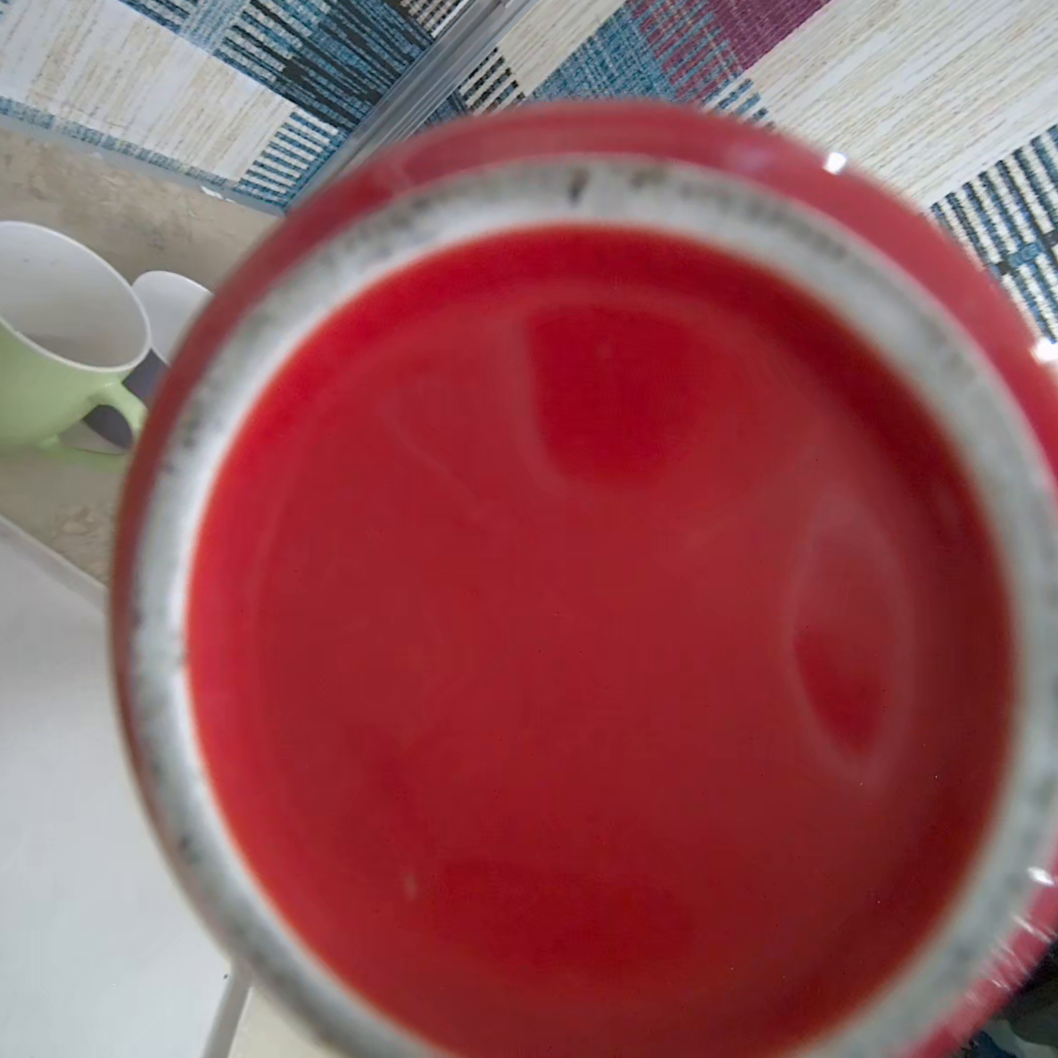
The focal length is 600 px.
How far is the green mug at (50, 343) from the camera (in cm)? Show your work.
Physical size ≈ 10.9 cm
Endpoints: (17, 446), (82, 245)
Apparent size = √((82 − 17)² + (446 − 245)²) = 211 px
Depth = focal length × physical size ÷ apparent size = 600 × 10.9 ÷ 211 = 31.0 cm
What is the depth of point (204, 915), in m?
0.063
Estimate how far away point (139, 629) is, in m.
0.064
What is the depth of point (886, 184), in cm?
57.1
